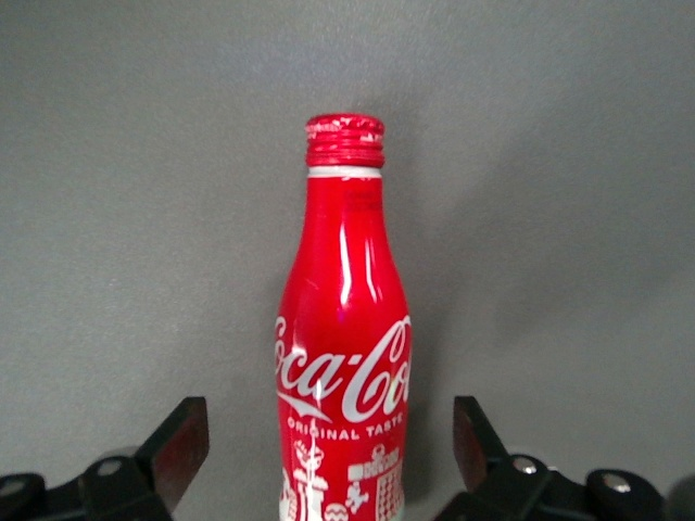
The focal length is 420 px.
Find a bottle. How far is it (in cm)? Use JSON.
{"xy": [343, 319], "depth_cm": 11.9}
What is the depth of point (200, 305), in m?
0.18
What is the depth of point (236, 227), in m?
0.17
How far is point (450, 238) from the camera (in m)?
0.18
